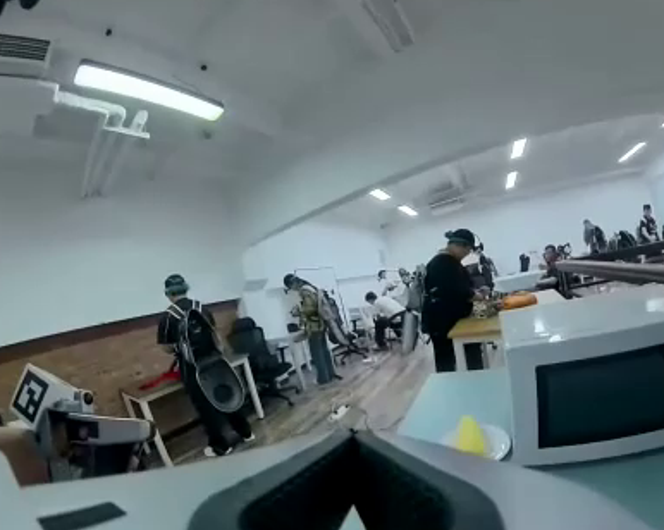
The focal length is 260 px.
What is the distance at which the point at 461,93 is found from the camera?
1.999 metres

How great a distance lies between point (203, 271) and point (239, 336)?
95.7 centimetres

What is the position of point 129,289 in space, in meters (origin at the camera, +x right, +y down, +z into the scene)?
(-2.139, 0.201, 2.399)

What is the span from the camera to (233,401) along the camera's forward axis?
6.775ft

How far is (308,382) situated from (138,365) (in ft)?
7.059

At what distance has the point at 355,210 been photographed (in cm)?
622.1

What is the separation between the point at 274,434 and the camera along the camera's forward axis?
2.105 metres

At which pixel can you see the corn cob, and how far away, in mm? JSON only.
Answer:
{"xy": [468, 434], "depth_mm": 423}

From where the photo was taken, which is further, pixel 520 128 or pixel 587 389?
pixel 520 128

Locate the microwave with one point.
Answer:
[618, 374]

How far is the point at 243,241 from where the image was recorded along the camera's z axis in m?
3.628

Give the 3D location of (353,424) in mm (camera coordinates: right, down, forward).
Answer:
(168, 1381, 1989)

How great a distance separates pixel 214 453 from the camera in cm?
186.0

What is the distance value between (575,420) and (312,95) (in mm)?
3426

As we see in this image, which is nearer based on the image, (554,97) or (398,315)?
(554,97)

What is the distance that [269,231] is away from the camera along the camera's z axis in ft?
10.949

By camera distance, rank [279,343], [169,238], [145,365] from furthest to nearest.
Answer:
[279,343] > [169,238] > [145,365]

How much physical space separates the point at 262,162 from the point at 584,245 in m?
6.597

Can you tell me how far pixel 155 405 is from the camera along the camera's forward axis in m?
2.300
